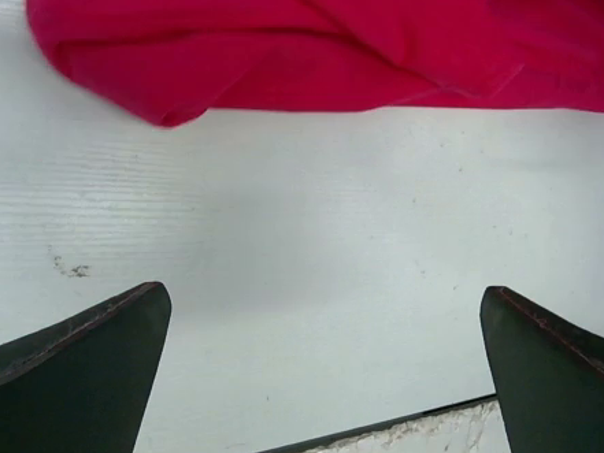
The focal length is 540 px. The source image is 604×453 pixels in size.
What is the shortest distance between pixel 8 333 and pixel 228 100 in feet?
0.494

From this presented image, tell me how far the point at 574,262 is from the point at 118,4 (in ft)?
1.268

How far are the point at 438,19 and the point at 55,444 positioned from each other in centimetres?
27.3

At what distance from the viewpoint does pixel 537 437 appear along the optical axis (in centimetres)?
10.5

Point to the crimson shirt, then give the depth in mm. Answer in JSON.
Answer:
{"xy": [323, 7], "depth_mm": 258}

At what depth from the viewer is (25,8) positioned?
0.725 ft

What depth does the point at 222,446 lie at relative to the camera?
336mm

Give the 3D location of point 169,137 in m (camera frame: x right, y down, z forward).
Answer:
(-0.063, -0.042, 0.261)

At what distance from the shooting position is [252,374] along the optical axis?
328 mm

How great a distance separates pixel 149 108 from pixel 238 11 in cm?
5.8

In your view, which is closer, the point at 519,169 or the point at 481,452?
the point at 519,169

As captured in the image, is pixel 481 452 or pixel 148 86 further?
pixel 481 452

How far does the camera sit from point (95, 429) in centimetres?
11.0

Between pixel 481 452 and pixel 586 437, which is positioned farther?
pixel 481 452

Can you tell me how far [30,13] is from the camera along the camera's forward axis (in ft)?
0.719

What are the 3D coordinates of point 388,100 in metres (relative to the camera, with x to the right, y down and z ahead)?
(0.048, -0.069, 0.293)

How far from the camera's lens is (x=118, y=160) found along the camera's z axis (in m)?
0.255

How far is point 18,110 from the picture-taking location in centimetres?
23.2
